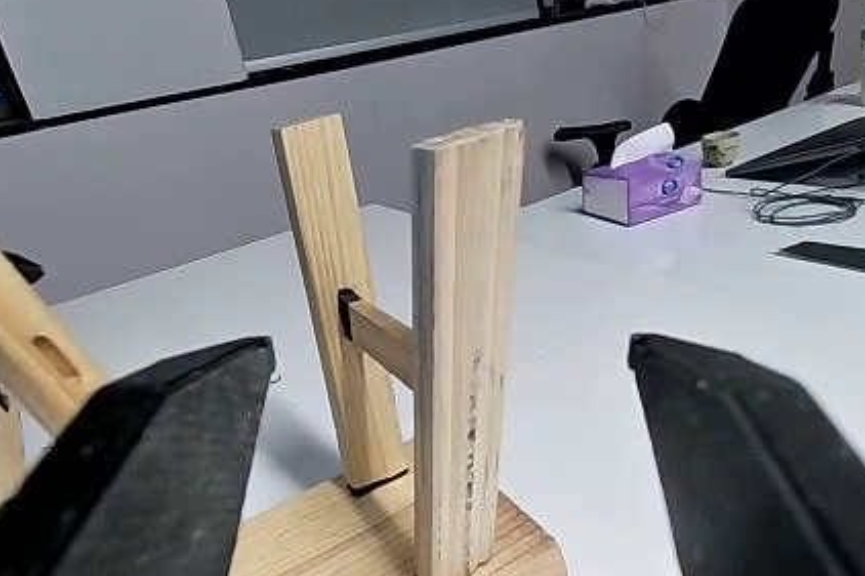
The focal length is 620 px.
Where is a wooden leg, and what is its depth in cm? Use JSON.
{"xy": [468, 169], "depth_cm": 17.7}
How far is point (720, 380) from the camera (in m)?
0.074
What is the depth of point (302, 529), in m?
0.313
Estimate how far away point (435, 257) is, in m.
0.182
